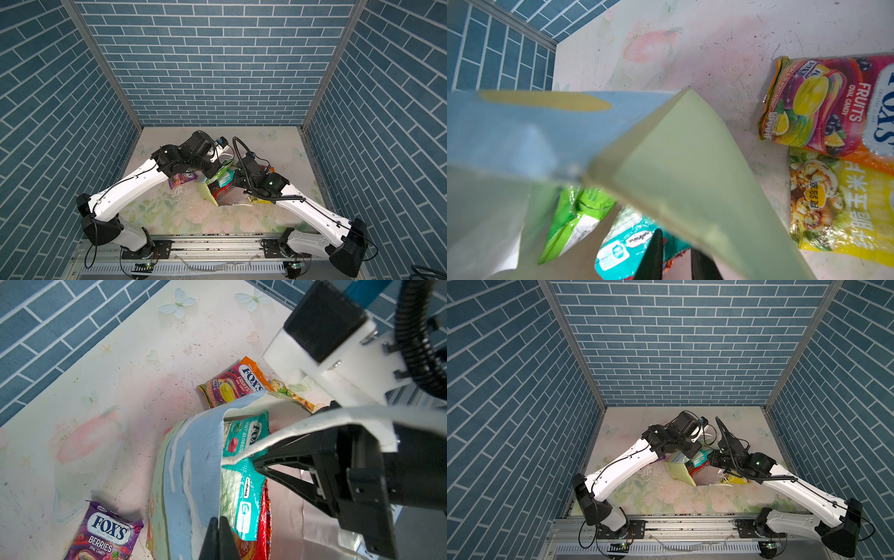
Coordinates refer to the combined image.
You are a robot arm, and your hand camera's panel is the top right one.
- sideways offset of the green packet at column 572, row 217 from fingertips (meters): 0.089 to the left
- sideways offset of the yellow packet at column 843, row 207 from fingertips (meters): 0.193 to the right
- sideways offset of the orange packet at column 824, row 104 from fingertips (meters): 0.182 to the right
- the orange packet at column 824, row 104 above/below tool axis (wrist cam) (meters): 0.045 up
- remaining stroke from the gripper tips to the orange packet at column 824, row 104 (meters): 0.129
